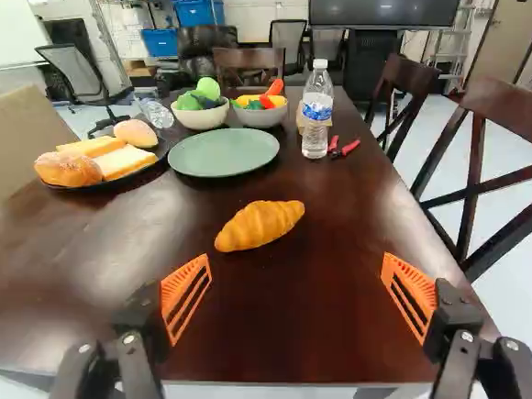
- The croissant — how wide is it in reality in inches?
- 2.3 inches.
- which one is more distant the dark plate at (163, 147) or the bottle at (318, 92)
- The dark plate.
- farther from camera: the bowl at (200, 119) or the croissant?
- The bowl.
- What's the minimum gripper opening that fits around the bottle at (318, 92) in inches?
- 2.5 inches.
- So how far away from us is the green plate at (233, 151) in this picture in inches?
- 20.8 inches.
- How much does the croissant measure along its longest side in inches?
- 5.4 inches.
